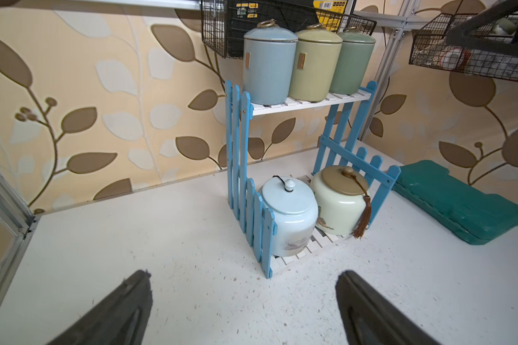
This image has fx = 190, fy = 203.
wrist-cam vertical offset from the tool axis to the yellow-green cylindrical canister located at column 319, row 45:
4in up
the yellow-green cylindrical canister located at column 319, row 45 lateral position vs fingertips:
4in to the right
the yellow-green cylindrical canister located at column 319, row 45 forward separation from the fingertips along the approach axis:
11in
